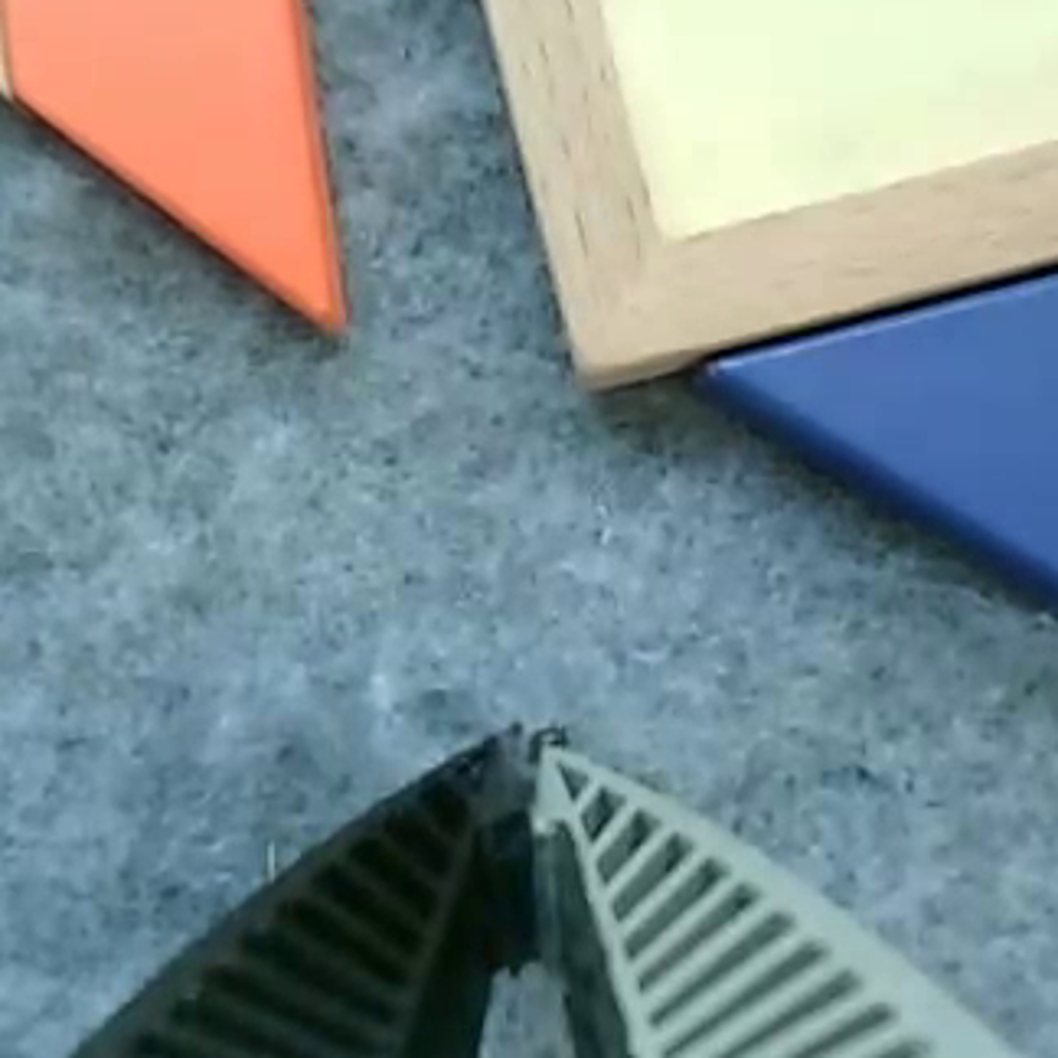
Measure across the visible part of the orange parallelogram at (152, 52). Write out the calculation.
True size ≈ 2.6 cm
Edges: (11, 70), (306, 34)
Apparent size = √((306 - 11)² + (70 - 34)²) = 297 px
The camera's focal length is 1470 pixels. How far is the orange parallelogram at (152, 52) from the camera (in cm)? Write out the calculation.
Depth = focal length × true size / apparent size = 1470 × 2.6 / 297 = 12.9 cm
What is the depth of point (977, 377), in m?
0.12
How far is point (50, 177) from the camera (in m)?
0.14
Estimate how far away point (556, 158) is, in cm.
12.7
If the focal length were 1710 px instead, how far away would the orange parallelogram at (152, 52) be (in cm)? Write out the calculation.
Depth = focal length × true size / apparent size = 1710 × 2.6 / 297 = 15.0 cm
